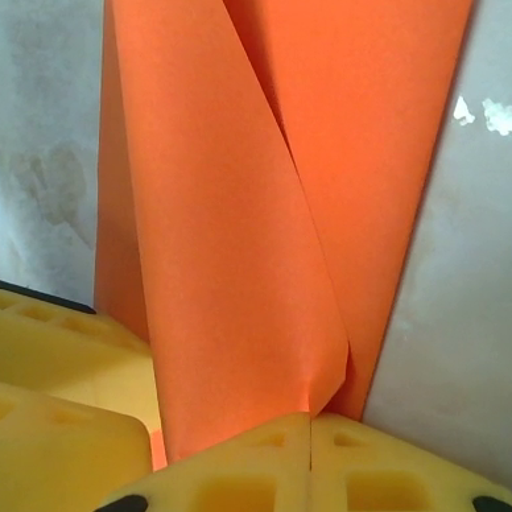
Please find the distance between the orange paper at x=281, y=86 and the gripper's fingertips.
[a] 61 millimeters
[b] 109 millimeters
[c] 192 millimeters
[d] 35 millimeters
a

